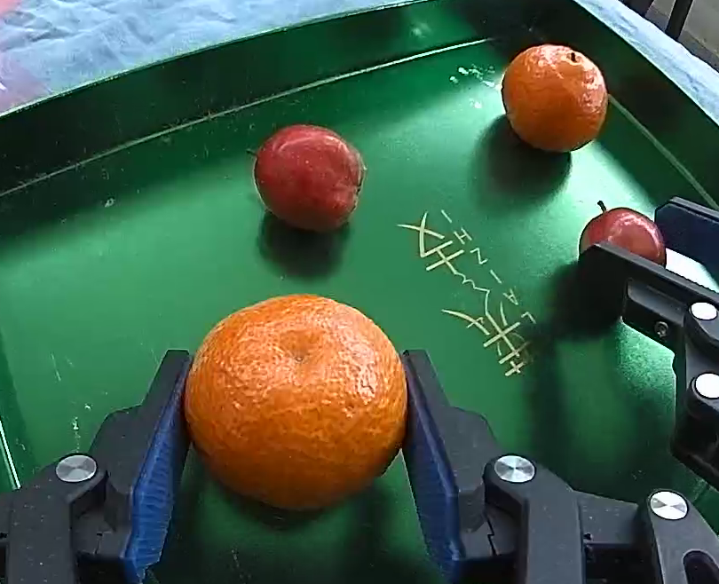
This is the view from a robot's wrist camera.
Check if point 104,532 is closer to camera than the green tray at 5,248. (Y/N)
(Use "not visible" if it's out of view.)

Y

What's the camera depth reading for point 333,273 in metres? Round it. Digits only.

0.17

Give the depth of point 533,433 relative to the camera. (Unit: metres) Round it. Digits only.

0.15

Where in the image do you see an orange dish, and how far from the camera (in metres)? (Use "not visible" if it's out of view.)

not visible

